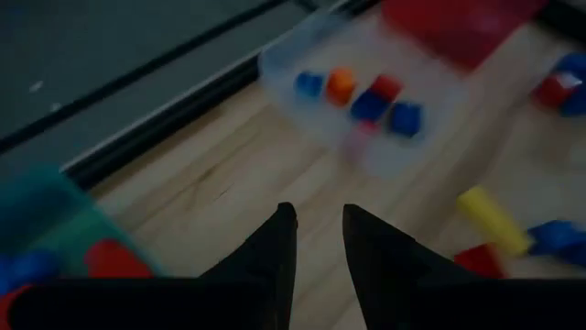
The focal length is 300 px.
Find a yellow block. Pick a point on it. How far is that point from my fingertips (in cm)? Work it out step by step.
Where the fingertips would meet: at (322, 219), depth: about 11.0 cm
Yellow block: at (479, 206), depth: about 29.9 cm
Forward = object depth - fingertip depth = 29.9 - 11.0 = 18.9 cm
Right of the fingertips: about 17.7 cm
Down from the fingertips: about 2.1 cm
Total distance = sqrt(forward^2 + right^2 + down^2) = sqrt(18.9^2 + 17.7^2 + 2.1^2) = 26.0 cm
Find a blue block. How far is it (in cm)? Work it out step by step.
Location: (371, 104)
Opposite edges: (356, 100), (381, 115)
Span in pixels = sqrt((381 - 356)^2 + (115 - 100)^2) = 29 px
Physical span: about 3.3 cm
Depth = focal length * physical span / span in pixels = 300 * 3.3 / 29 = 34.1 cm
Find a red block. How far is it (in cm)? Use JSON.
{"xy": [558, 86], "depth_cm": 37.4}
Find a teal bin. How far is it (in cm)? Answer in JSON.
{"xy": [53, 221], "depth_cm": 26.6}
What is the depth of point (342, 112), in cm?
35.9
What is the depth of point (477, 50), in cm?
38.4
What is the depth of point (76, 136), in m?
1.271
